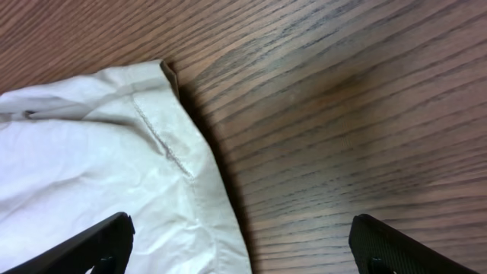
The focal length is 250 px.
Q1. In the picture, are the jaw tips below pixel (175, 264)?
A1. no

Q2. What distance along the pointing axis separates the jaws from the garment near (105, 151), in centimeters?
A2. 10.0 cm

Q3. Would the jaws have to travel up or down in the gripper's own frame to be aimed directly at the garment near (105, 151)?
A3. down

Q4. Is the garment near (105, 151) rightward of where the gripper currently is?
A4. no

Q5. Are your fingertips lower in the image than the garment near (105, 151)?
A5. yes

